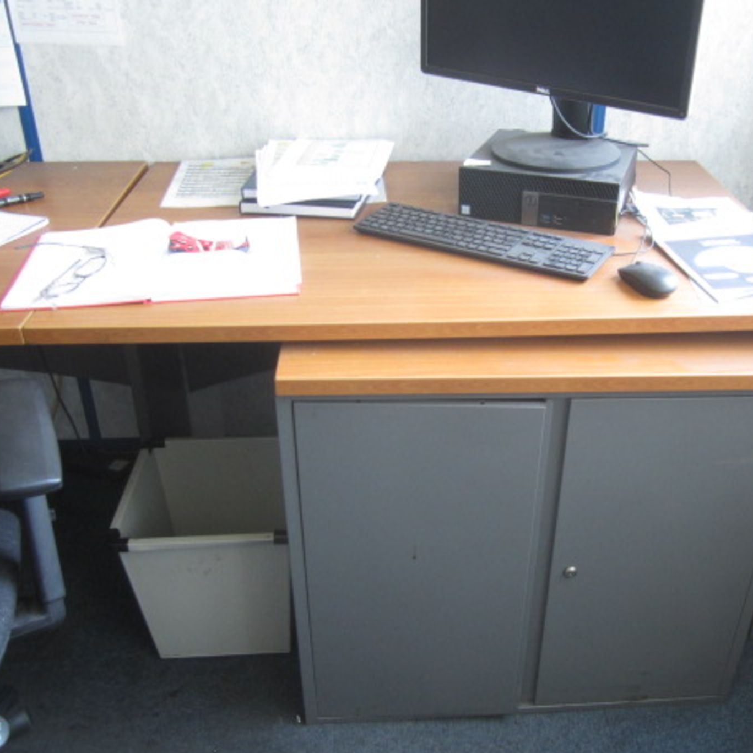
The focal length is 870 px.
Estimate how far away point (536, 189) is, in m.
1.493
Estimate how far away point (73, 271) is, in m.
1.299
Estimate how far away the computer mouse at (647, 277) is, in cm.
128.6
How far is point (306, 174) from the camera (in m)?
1.567
